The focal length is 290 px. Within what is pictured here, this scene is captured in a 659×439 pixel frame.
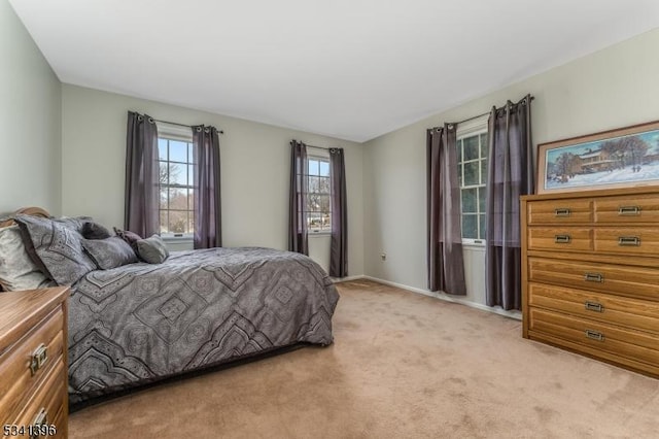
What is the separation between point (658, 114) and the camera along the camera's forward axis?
217cm

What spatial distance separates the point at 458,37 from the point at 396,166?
7.38ft

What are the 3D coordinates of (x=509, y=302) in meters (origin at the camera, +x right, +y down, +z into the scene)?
(1.80, 0.83, 2.90)

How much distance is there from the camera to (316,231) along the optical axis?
15.1 ft

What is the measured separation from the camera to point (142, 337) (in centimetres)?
173

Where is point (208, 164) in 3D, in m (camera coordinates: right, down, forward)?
(-1.47, -0.67, 3.52)

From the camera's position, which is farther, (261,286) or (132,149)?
(132,149)

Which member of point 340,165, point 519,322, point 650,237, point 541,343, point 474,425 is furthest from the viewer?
point 340,165

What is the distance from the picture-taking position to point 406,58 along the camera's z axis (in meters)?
2.51

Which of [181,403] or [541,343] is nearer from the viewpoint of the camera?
[181,403]

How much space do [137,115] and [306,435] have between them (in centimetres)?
338

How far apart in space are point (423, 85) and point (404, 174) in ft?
4.81

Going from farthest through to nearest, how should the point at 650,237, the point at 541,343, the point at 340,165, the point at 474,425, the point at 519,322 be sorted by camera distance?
the point at 340,165 > the point at 519,322 > the point at 541,343 > the point at 650,237 > the point at 474,425

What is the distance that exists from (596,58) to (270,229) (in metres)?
3.83

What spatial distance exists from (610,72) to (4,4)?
14.4 ft

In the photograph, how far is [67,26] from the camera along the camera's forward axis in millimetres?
2080

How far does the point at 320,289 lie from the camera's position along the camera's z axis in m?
2.41

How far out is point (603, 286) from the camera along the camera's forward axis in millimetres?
2043

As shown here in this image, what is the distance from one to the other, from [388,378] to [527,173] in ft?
7.63

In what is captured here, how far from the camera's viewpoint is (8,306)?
0.82m

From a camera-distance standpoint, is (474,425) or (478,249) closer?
(474,425)

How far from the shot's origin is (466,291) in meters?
3.45

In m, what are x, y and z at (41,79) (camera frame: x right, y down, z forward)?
(-2.35, -1.14, 2.36)
